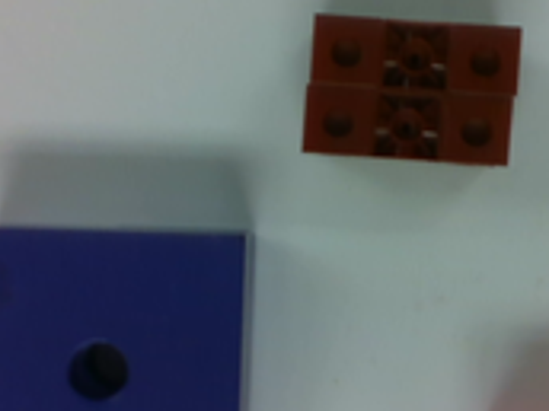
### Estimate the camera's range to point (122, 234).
11.0 in.

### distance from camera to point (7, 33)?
12.1 in.

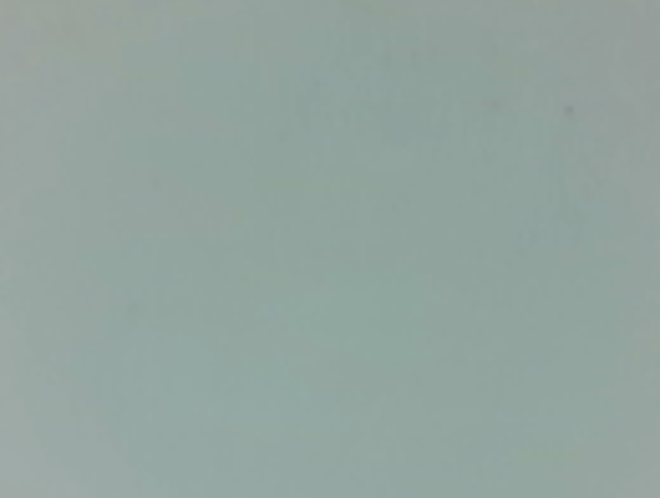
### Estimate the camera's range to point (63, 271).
12.3 in.

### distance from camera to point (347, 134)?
12.3 in.

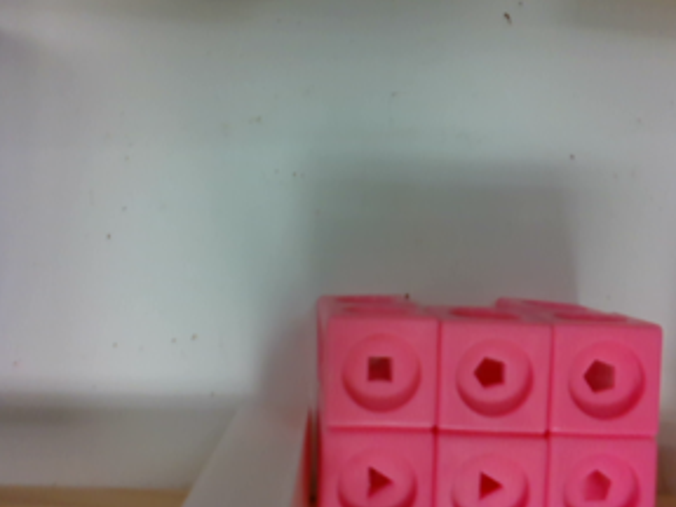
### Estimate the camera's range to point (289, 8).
6.3 in.

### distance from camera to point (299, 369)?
6.4 in.

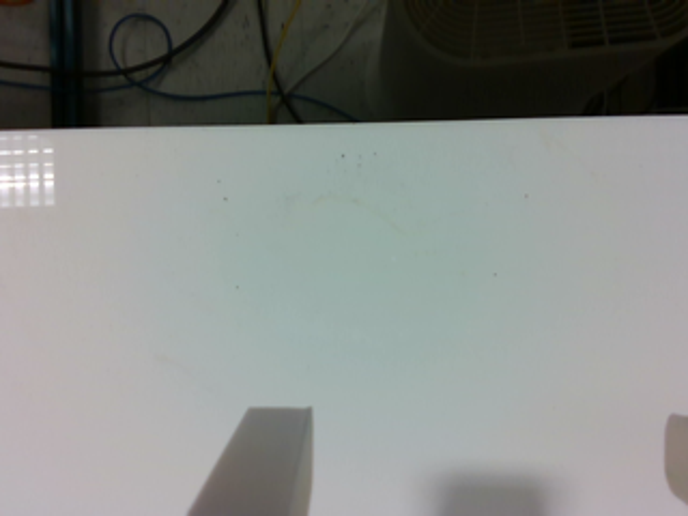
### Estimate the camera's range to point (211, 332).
12.0 in.

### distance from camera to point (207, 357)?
12.0 in.

